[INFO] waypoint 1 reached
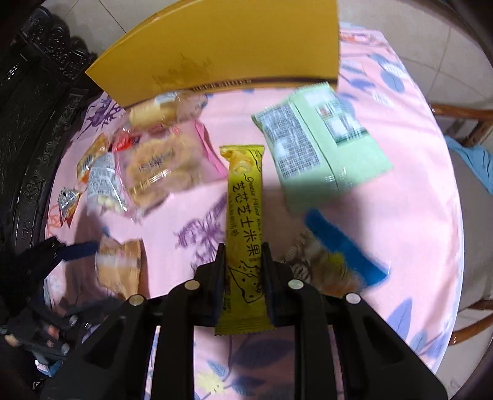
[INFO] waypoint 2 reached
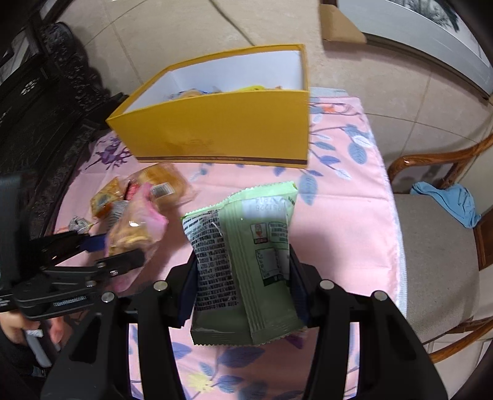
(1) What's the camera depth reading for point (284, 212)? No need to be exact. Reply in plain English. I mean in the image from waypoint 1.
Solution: The z-distance from the camera to point (284, 212) is 14 cm.
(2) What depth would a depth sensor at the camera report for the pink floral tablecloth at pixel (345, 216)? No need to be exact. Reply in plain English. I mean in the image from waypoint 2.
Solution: The picture puts the pink floral tablecloth at pixel (345, 216) at a depth of 20 cm.
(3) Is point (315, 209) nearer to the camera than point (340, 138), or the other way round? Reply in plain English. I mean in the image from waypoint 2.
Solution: From the camera's viewpoint, the closer of point (340, 138) and point (315, 209) is point (315, 209).
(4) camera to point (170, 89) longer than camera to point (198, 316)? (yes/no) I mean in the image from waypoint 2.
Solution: yes
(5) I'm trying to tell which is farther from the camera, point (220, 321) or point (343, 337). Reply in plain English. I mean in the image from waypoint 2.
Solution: Of point (220, 321) and point (343, 337), the more remote from the camera is point (220, 321).
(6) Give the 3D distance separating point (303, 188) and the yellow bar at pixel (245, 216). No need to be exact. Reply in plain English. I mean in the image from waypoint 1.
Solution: The straight-line distance between point (303, 188) and the yellow bar at pixel (245, 216) is 5 cm.
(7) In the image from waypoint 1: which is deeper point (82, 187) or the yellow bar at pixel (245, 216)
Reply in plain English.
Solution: For point (82, 187) versus the yellow bar at pixel (245, 216), the deeper object is point (82, 187).
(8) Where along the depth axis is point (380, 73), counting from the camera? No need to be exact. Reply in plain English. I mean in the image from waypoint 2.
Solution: Relative to the camera, point (380, 73) sits at a depth of 29 cm.
